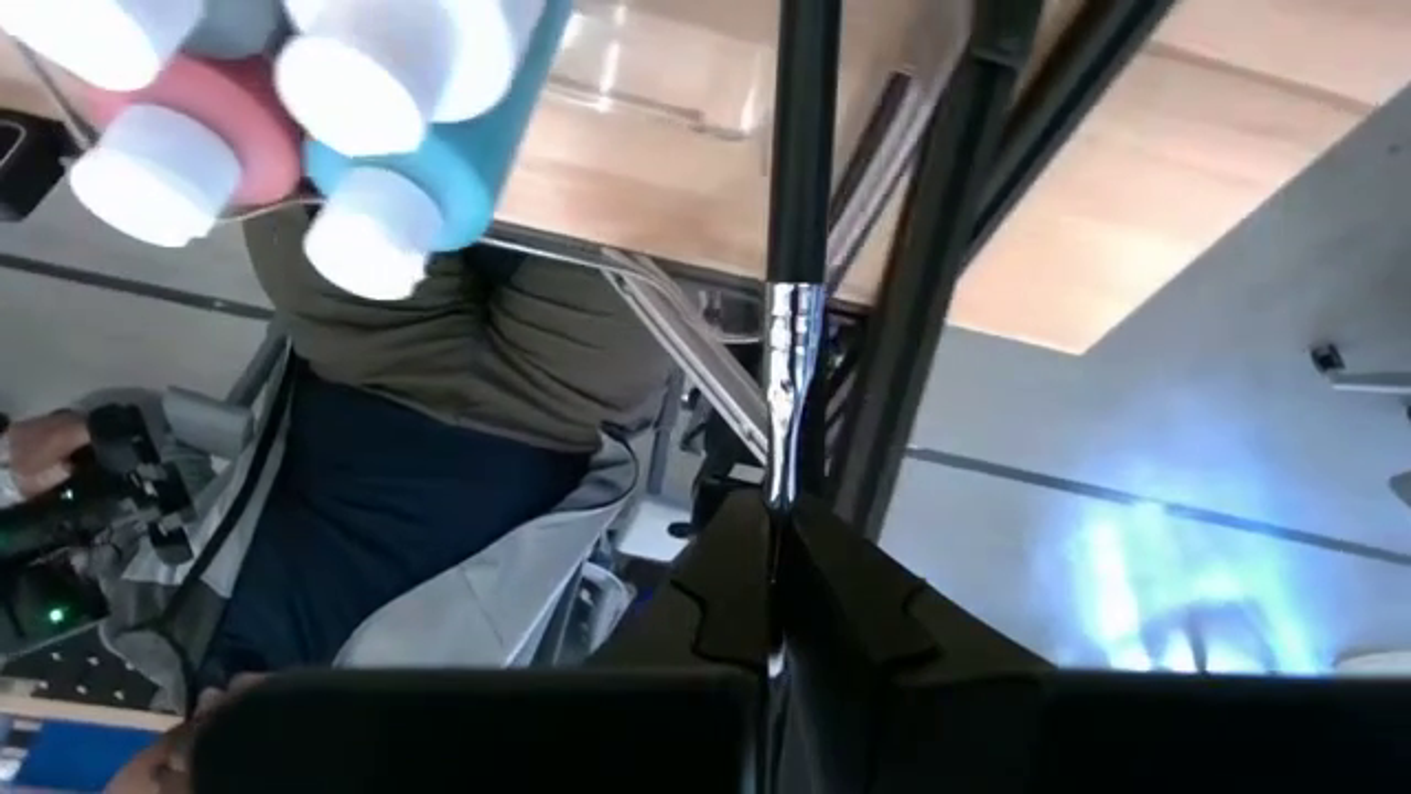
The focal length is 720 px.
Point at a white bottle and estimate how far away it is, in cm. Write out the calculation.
Pixel: (393, 67)
Edges: (276, 78), (512, 78)
Span in pixels = 512 − 276 = 236 px
True span ≈ 4.7 cm
Distance = focal length × true span / span in pixels = 720 × 4.7 / 236 = 14.3 cm
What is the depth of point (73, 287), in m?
2.031
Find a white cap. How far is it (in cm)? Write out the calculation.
Pixel: (375, 230)
Edges: (348, 289), (404, 176)
Span in pixels = √((404 − 348)² + (289 − 176)²) = 126 px
True span ≈ 3.3 cm
Distance = focal length × true span / span in pixels = 720 × 3.3 / 126 = 18.9 cm
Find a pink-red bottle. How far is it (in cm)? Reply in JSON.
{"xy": [192, 155], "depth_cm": 17.3}
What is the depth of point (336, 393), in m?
0.921
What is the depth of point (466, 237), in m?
0.196
